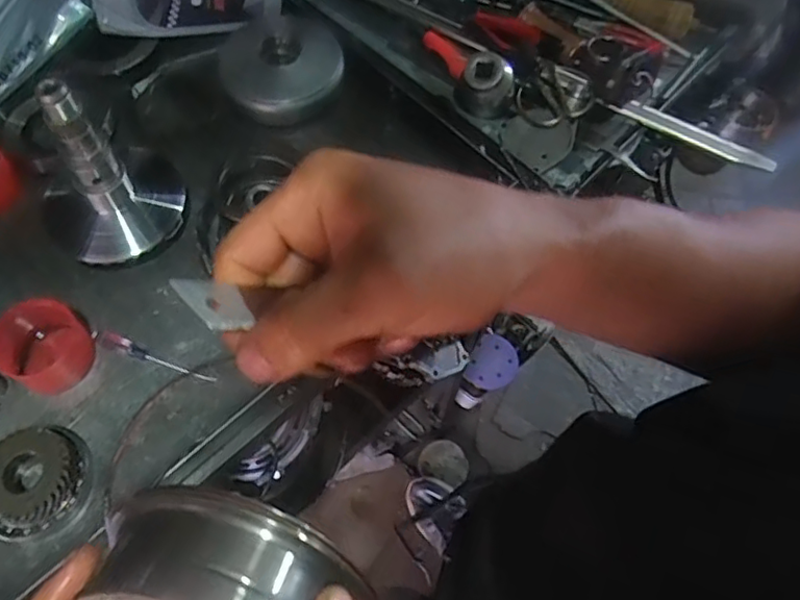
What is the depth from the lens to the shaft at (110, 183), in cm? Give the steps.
Edge pixels: (72, 89), (73, 257)
Real size across the line of sight ≈ 14.5 cm
Size in the image = √((73 - 72)² + (257 - 89)²) = 168 px
Focal length ≈ 620 px
Depth = focal length × real size / size in the image = 620 × 14.5 / 168 = 53.5 cm
